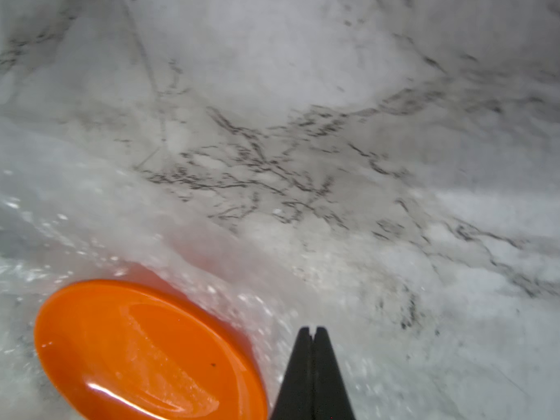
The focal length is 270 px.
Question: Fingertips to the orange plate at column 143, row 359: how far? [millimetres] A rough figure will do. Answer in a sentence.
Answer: Measured from the fingertips, the orange plate at column 143, row 359 is 175 mm away.

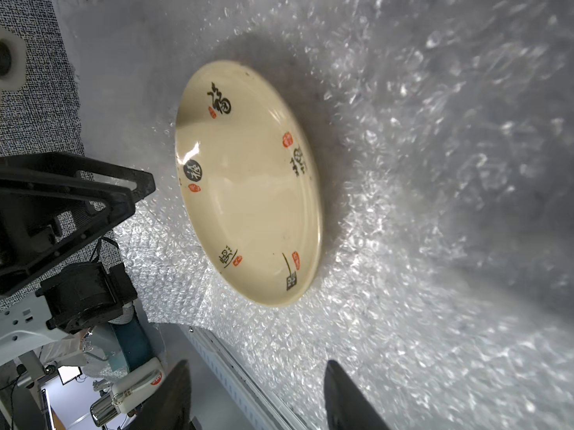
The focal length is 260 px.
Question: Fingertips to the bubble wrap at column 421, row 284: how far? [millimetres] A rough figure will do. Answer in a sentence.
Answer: Measured from the fingertips, the bubble wrap at column 421, row 284 is 83 mm away.

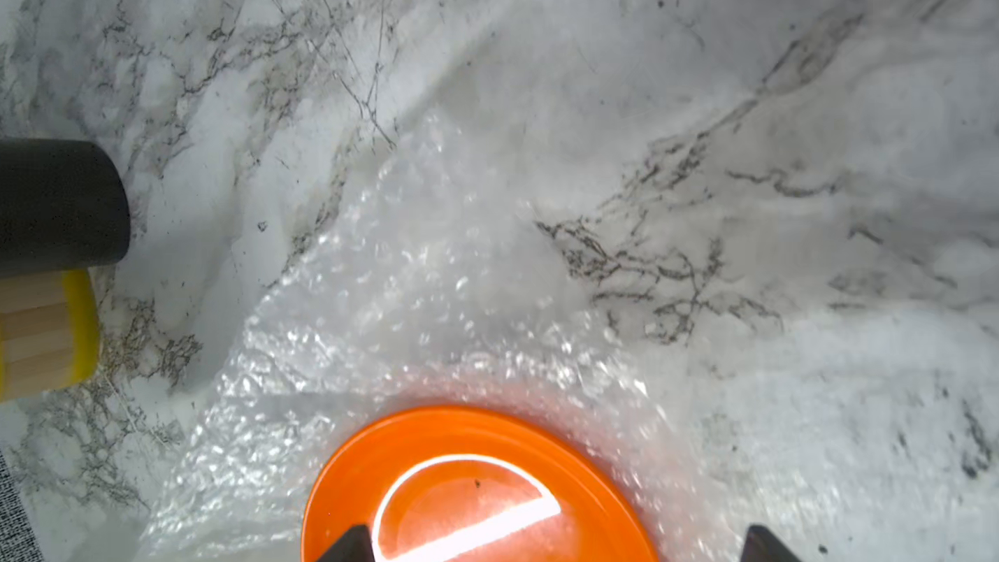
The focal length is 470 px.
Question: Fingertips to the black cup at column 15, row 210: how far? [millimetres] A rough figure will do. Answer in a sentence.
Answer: Measured from the fingertips, the black cup at column 15, row 210 is 366 mm away.

